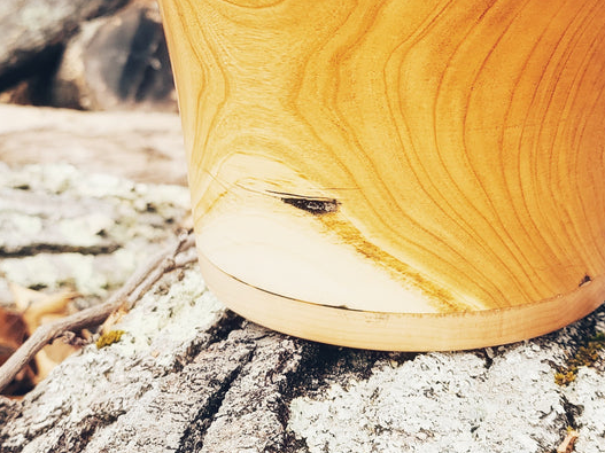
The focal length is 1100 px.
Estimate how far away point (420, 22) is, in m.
0.264
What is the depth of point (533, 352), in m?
0.312
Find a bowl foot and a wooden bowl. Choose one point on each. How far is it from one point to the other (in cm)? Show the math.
Bowl foot: at (402, 323), depth ~ 29.7 cm
Wooden bowl: at (412, 77), depth ~ 27.1 cm
Difference across the image ~ 6.6 cm
Depth difference = 29.7 - 27.1 = 2.6 cm
Total distance = sqrt(difference across the image**2 + depth difference**2) = sqrt(6.6**2 + 2.6**2) = 7.1 cm
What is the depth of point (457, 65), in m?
0.269
